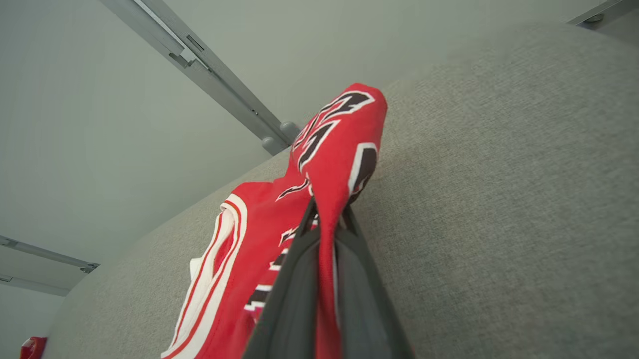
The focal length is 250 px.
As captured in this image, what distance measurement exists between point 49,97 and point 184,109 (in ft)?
0.82

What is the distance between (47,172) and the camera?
22.18 inches

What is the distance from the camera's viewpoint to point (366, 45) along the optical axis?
48.6 cm

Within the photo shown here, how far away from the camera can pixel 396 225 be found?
171 mm

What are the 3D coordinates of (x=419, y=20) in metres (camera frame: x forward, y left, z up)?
(0.466, -0.196, 0.307)

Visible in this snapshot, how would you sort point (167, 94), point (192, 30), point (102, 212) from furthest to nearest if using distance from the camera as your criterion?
point (102, 212), point (167, 94), point (192, 30)

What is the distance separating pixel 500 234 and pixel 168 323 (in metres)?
0.30

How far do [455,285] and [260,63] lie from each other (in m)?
0.48

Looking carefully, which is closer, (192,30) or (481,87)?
(481,87)

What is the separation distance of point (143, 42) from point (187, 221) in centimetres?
33.2

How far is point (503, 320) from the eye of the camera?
115 millimetres

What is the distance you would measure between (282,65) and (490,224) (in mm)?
463

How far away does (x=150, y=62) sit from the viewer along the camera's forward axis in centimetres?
44.2

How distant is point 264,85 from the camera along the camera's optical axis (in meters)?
0.51

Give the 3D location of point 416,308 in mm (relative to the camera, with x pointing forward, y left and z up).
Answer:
(138, -56, -75)

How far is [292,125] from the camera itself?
23.29 inches

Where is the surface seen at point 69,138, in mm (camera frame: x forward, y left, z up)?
(514, 548, 88)

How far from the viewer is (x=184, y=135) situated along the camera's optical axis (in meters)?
0.56

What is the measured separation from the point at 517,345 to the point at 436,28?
0.55 meters

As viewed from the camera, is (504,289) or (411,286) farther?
(411,286)

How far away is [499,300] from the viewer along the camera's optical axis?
0.392 feet

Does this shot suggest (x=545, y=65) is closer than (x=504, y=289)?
No

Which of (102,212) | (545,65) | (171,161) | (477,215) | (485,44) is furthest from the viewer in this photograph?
(102,212)
